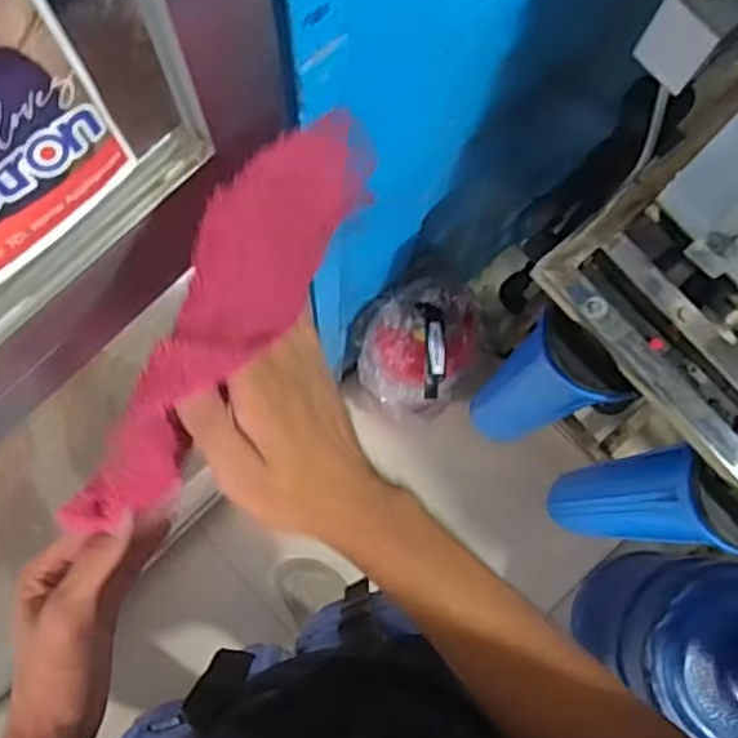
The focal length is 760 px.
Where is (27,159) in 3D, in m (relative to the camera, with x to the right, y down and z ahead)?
(-0.131, -0.080, 0.290)

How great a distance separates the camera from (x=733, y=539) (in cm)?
68.7

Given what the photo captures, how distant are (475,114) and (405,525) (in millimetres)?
439

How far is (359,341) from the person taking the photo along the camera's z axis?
3.535ft

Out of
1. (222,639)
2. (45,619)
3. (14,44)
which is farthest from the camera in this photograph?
(222,639)

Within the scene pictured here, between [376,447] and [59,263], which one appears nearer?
[59,263]

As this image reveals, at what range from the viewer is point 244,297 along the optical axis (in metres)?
0.339

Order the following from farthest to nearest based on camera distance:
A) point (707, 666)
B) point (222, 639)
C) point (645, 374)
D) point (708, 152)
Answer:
point (222, 639) > point (707, 666) > point (645, 374) > point (708, 152)

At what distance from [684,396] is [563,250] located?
164mm

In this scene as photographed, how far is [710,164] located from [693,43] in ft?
0.362

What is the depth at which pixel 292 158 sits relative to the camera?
1.136ft

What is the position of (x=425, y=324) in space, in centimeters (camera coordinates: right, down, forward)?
(6.9, -5.4, 95.5)

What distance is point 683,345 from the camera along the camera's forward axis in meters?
0.695

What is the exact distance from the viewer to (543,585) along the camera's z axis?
1340mm

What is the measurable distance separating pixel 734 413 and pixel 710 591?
1.421ft

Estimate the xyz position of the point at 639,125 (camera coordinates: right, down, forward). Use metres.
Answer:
(0.231, -0.208, 0.679)

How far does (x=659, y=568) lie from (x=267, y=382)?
97.1 cm

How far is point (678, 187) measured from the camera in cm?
64.5

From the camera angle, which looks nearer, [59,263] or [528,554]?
[59,263]

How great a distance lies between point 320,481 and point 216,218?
0.132 metres

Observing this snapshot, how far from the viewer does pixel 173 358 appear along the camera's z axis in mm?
323

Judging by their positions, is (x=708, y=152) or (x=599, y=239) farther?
(x=599, y=239)

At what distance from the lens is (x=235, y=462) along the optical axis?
0.345 meters
